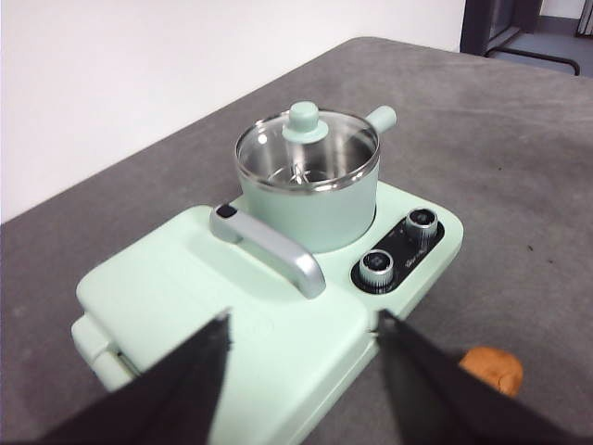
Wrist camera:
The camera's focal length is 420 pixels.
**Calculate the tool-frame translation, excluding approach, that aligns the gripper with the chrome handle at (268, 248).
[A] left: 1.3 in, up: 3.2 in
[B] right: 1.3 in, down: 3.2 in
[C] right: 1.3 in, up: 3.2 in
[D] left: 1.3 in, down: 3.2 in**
D

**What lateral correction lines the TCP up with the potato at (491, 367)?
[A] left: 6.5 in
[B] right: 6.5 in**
B

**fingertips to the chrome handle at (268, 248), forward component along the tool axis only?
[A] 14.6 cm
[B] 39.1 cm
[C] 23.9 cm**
C

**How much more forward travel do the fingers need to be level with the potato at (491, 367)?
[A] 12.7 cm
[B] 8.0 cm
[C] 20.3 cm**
C

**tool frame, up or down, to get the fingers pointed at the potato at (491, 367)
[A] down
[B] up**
A

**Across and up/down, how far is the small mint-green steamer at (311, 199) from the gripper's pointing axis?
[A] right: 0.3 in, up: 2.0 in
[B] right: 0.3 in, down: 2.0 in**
B

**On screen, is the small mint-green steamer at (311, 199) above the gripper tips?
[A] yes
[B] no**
A

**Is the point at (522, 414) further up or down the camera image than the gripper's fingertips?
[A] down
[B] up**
A

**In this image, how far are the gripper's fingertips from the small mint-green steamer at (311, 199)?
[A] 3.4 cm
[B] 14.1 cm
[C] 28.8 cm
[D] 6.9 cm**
C

